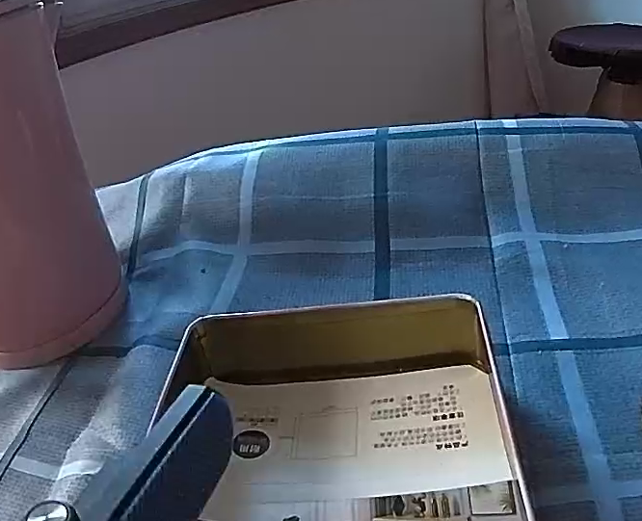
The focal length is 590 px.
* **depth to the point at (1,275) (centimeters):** 35.2
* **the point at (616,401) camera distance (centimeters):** 26.3
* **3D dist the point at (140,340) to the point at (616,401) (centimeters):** 29.1
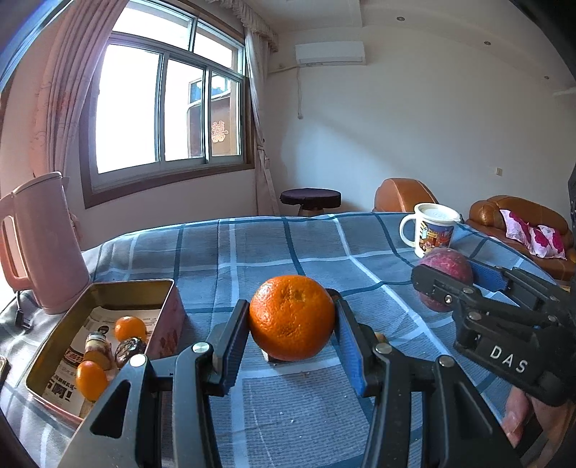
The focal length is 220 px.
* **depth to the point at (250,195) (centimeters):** 238.4
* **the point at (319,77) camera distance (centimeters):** 201.4
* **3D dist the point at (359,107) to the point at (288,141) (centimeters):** 94.5
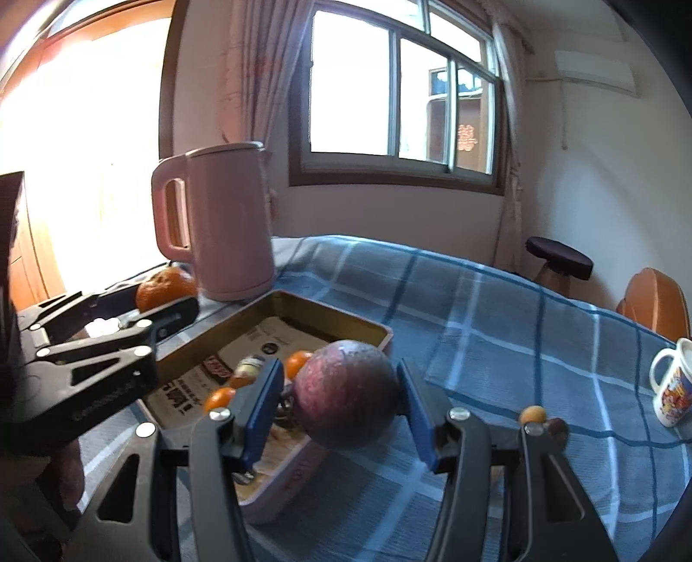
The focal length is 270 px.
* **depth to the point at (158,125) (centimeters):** 69.0
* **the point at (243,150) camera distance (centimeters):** 30.5
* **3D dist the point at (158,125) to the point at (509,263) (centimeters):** 270.6
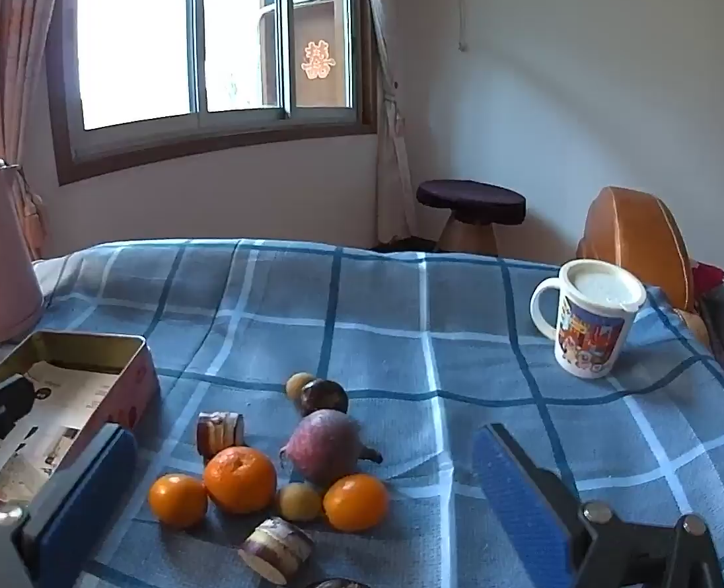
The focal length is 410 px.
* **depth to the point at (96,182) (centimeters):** 107.3
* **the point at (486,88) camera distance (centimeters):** 224.0
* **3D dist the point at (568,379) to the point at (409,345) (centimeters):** 17.9
